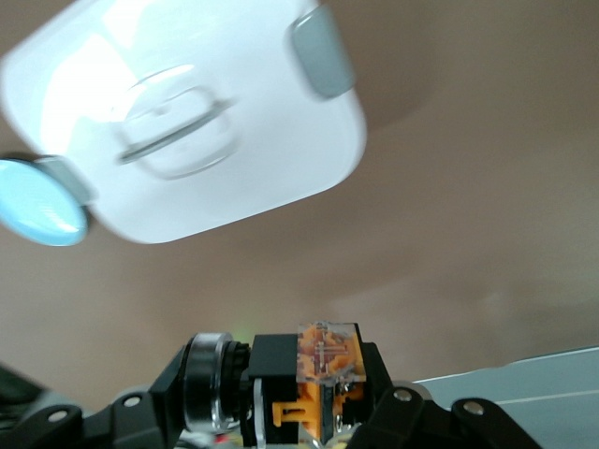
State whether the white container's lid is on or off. On
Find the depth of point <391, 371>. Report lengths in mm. 831mm
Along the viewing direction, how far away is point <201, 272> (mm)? 708mm
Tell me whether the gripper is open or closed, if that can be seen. It's unclear whether the gripper is open or closed, because its fingertips can't be made out clearly.
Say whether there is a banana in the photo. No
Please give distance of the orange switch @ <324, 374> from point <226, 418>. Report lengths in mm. 37mm
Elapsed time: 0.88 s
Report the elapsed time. 0.88 s
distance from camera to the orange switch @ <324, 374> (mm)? 118mm
